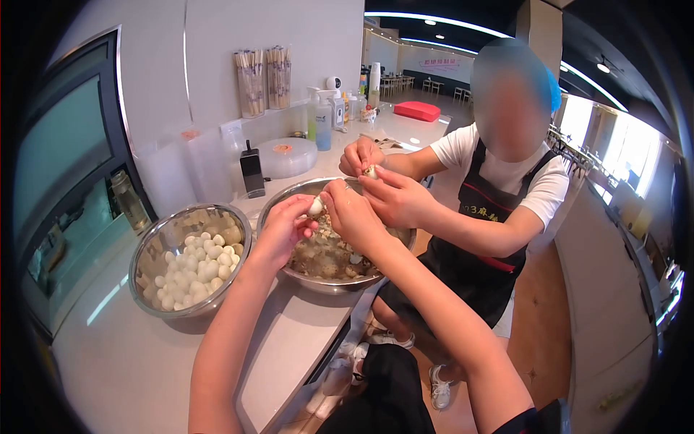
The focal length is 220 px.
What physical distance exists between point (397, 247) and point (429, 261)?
554 mm

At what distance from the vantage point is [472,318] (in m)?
0.22

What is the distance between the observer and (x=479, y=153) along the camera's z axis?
0.58 metres

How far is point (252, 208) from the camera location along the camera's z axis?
0.54 m

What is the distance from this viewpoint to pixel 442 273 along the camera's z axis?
0.74 meters

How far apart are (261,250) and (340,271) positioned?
0.15 meters

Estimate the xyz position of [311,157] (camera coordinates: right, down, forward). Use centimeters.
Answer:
(-14.0, -20.0, 74.3)

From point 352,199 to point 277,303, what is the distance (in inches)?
11.43

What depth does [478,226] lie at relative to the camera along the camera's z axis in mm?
355

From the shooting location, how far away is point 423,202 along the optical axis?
32.2cm

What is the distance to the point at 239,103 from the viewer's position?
0.61m

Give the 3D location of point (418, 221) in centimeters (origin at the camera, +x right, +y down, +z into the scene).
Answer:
(10.6, 1.0, 34.4)

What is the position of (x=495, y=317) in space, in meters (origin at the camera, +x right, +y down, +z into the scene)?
(0.486, 0.343, 0.575)

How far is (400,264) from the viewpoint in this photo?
0.902 ft

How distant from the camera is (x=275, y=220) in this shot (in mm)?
274
